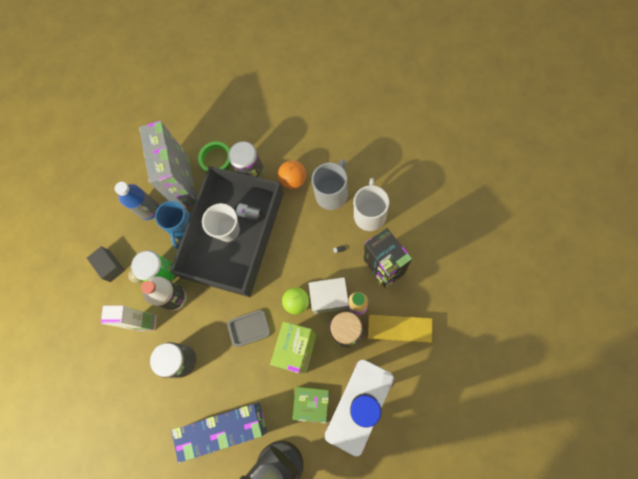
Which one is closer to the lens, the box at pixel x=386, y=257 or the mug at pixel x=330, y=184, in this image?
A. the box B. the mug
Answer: A. the box
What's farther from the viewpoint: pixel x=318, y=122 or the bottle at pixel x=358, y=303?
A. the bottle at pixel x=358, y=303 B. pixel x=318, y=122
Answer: B. pixel x=318, y=122
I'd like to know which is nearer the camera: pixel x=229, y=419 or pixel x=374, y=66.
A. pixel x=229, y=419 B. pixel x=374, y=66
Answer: A. pixel x=229, y=419
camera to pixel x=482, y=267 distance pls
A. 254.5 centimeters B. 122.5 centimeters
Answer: B. 122.5 centimeters
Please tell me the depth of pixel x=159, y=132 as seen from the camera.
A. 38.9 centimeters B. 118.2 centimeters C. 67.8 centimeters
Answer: B. 118.2 centimeters
